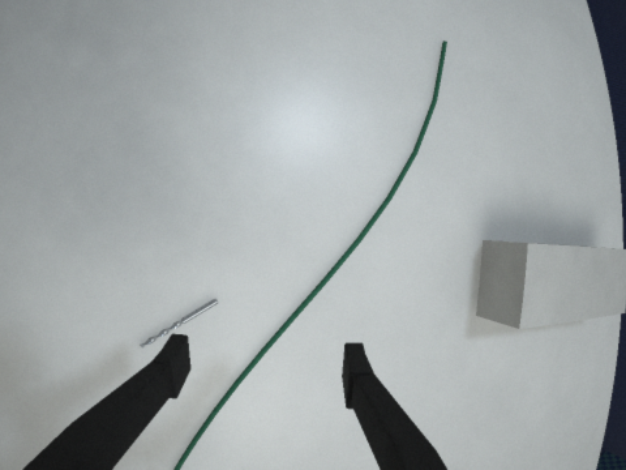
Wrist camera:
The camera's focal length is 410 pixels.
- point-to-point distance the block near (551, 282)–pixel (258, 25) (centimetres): 25.5
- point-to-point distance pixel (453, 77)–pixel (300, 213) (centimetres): 15.3
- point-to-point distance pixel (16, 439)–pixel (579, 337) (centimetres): 46.6
